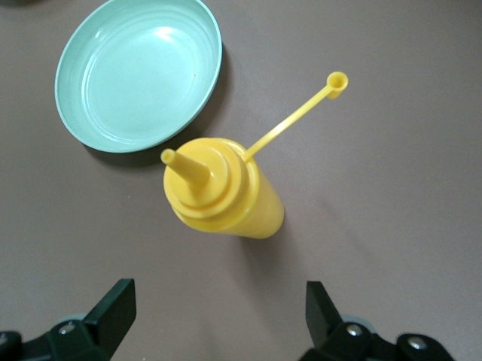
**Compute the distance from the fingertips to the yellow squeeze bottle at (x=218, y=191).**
It measures 6.8 centimeters.

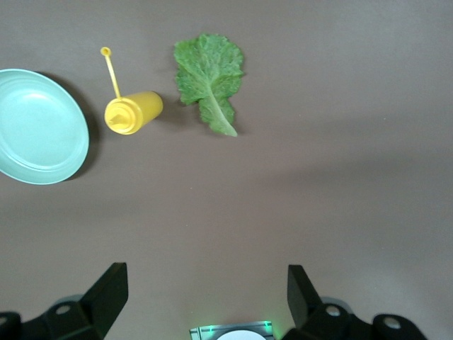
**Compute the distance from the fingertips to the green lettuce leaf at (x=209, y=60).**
It measures 36.8 centimeters.

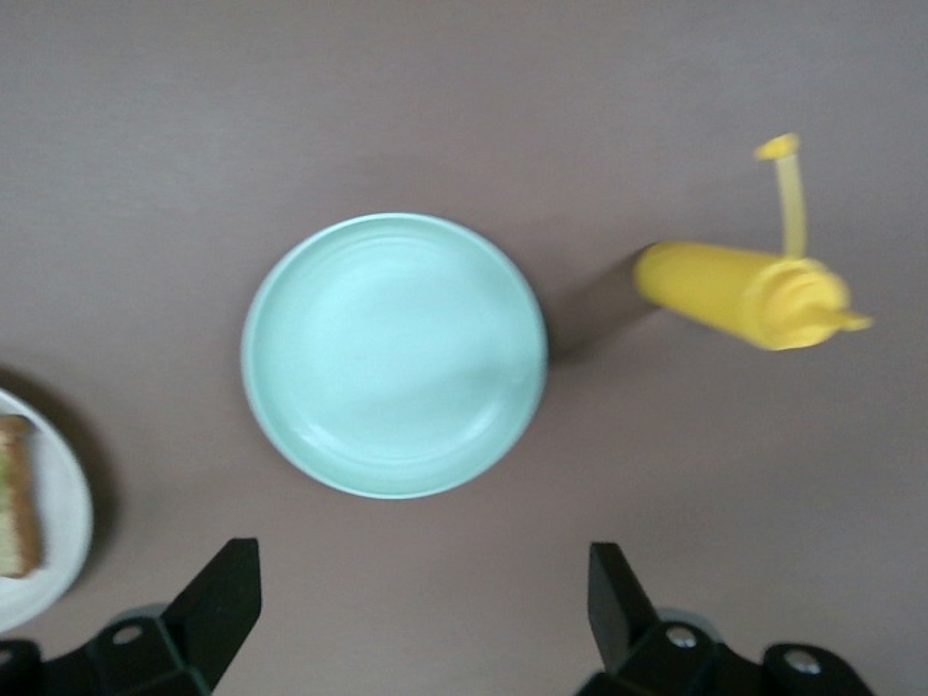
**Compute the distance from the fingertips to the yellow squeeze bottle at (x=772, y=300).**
It measures 21.0 centimeters.

